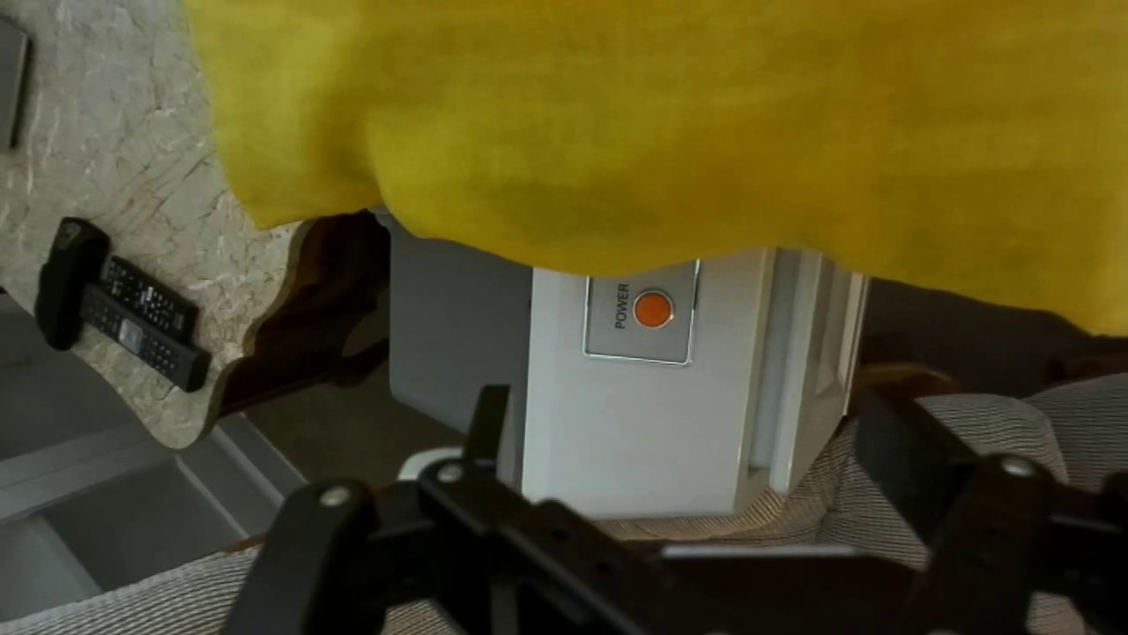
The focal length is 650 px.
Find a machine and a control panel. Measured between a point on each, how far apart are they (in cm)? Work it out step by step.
Machine: at (630, 432), depth ~ 30.1 cm
Control panel: at (630, 344), depth ~ 28.9 cm
Offset across the image ~ 4.2 cm
Depth offset = 30.1 - 28.9 = 1.2 cm
Straight-line distance = sqrt(offset across the image**2 + depth offset**2) = sqrt(4.2**2 + 1.2**2) = 4.4 cm
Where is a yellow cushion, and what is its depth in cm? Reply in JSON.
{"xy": [661, 132], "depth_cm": 15.8}
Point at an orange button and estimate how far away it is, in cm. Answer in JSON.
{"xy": [652, 310], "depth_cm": 28.3}
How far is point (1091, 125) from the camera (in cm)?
15.1
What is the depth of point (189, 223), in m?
0.73
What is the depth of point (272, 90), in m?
0.24
